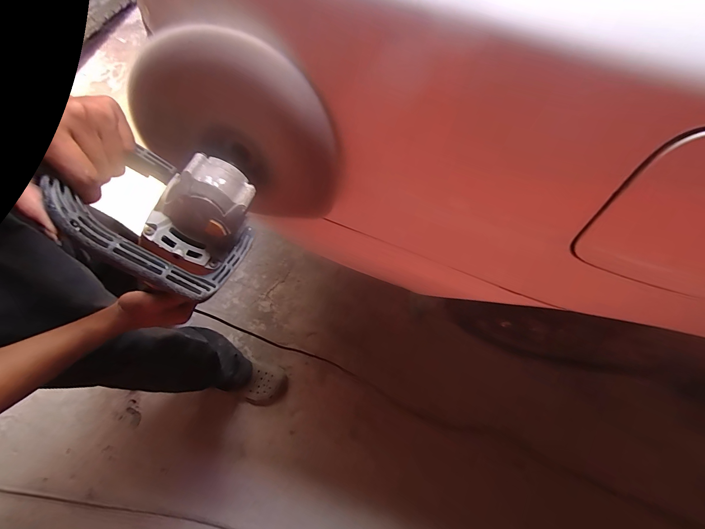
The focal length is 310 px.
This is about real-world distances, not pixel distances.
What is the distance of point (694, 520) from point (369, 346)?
2.990 feet

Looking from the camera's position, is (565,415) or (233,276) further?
(233,276)

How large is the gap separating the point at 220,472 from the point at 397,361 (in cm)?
62.5

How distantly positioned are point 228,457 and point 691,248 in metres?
1.14

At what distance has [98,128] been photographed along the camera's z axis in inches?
10.10

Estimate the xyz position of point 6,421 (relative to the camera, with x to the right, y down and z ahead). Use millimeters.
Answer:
(-1005, 456, 910)

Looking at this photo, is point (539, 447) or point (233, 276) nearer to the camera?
point (539, 447)

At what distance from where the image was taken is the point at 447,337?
1.04 meters

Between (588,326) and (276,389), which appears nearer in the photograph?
(588,326)

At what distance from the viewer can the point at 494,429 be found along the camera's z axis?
0.91 m

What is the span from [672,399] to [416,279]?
0.88 metres

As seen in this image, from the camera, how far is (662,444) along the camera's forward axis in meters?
0.84

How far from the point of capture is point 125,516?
910 millimetres

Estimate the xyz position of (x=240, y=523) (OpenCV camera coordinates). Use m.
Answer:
(-0.316, 0.729, 0.881)

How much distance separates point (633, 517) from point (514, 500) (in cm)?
27.5

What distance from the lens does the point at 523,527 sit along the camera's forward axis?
827 mm

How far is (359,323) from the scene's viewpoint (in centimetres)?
109.9

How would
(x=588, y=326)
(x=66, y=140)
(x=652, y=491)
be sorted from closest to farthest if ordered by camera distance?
(x=66, y=140), (x=588, y=326), (x=652, y=491)

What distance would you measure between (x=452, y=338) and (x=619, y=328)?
484 millimetres

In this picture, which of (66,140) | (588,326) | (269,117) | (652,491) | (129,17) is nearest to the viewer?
(66,140)

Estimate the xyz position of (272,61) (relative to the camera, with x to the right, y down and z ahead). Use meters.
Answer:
(-0.071, -0.180, 0.278)

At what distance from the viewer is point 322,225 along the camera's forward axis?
1.730 feet

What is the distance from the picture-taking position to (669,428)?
2.787ft
